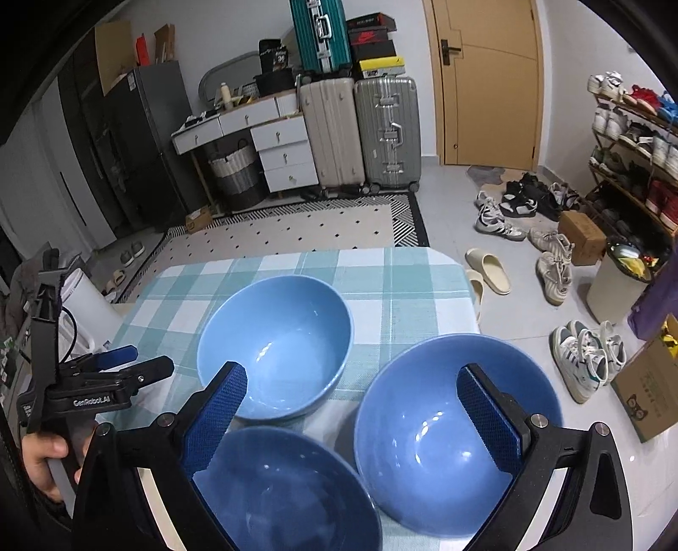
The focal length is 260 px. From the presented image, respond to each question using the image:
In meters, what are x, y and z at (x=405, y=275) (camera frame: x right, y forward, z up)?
(0.082, 0.381, 0.025)

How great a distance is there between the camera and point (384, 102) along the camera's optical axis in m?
1.127

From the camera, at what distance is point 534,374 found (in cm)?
17.1

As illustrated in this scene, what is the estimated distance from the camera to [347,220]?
1.358m

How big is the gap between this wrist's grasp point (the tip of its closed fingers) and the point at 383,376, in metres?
0.074

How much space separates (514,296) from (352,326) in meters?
0.875

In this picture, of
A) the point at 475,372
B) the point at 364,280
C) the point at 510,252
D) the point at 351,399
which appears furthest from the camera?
the point at 510,252

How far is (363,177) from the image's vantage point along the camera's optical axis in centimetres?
150.4

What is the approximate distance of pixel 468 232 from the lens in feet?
3.759

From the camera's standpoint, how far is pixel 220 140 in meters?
1.497

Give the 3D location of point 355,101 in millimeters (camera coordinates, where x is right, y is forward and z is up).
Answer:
(26, 1172, 1070)

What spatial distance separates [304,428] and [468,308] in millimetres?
251

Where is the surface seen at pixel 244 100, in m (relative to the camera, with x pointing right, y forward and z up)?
(-0.651, 1.173, 1.180)

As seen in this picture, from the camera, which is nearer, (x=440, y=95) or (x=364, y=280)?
(x=364, y=280)

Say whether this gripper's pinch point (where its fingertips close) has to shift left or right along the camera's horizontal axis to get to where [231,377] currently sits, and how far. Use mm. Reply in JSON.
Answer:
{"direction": "left", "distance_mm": 49}

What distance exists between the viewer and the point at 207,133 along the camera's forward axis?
1259mm

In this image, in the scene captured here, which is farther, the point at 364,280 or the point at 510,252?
the point at 510,252

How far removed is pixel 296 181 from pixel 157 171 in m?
1.125

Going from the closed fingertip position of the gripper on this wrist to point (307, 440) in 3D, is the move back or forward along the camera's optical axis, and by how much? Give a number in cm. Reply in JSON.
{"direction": "forward", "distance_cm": 3.5}

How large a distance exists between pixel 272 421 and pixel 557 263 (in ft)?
3.532

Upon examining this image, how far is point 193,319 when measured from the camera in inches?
15.30

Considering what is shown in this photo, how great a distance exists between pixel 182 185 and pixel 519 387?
7.039 feet

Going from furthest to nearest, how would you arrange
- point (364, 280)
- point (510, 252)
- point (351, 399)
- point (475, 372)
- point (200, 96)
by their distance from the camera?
point (200, 96)
point (510, 252)
point (364, 280)
point (351, 399)
point (475, 372)

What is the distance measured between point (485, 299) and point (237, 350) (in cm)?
85.6

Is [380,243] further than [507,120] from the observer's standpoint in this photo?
No

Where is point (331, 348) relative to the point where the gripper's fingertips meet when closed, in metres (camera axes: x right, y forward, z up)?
(-0.023, 0.162, -0.027)

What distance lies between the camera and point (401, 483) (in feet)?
0.562
